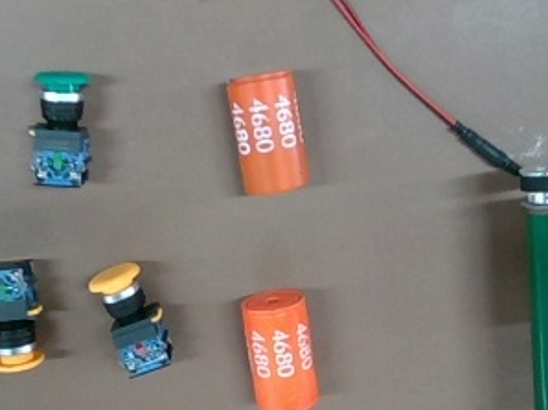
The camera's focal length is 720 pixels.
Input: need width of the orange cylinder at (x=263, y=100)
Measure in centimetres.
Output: Around 4.3 centimeters.
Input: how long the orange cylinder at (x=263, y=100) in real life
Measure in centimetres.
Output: Around 7.9 centimeters.
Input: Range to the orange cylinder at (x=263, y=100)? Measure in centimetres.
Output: Around 46.9 centimeters.
